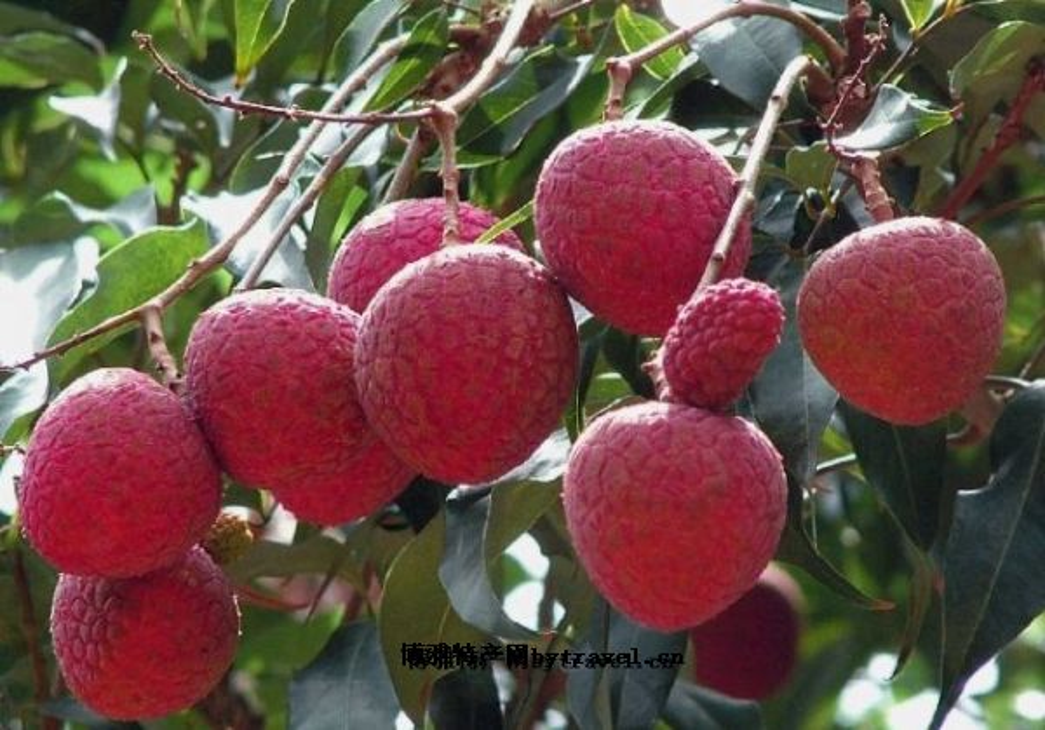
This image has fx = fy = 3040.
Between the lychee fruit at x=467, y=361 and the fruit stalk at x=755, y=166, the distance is 5.0 cm.
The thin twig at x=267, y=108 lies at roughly 46.4 cm from the camera.
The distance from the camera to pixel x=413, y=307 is 44.1 cm.
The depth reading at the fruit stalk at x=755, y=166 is 43.5 cm.
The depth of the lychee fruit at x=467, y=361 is 43.9 cm.
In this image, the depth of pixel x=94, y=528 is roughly 45.4 cm.
